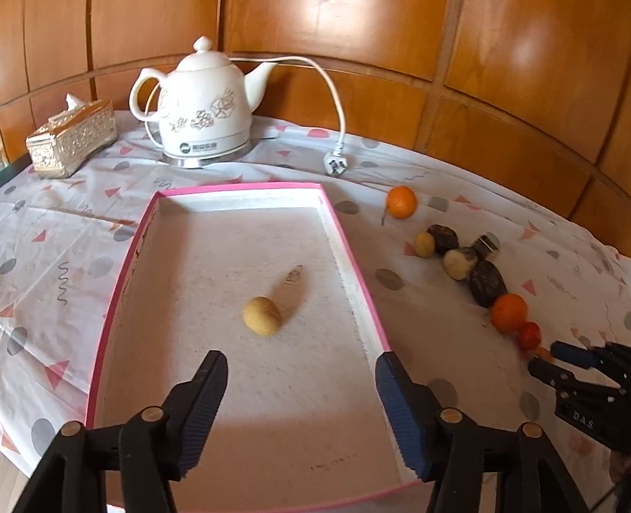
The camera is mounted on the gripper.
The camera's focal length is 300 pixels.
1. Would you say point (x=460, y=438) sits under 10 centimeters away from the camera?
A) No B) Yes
B
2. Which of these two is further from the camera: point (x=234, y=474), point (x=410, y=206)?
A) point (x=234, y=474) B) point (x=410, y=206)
B
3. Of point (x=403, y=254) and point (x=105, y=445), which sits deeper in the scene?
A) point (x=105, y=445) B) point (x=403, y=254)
B
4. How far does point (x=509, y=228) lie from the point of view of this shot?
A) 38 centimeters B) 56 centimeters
A
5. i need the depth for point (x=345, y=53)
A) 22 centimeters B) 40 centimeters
B
